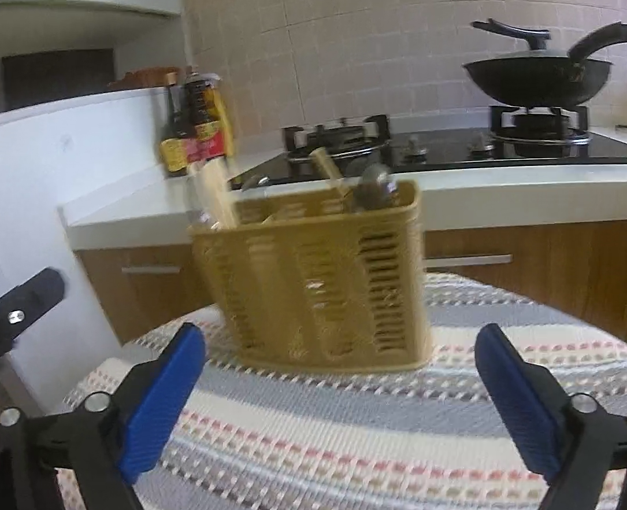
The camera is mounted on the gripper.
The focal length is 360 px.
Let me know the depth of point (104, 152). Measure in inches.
~27.5 inches.
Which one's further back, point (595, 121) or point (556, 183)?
Point (595, 121).
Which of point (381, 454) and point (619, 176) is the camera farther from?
Point (619, 176).
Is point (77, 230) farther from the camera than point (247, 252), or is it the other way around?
Point (77, 230).
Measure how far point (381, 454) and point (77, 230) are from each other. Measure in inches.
~25.7 inches.
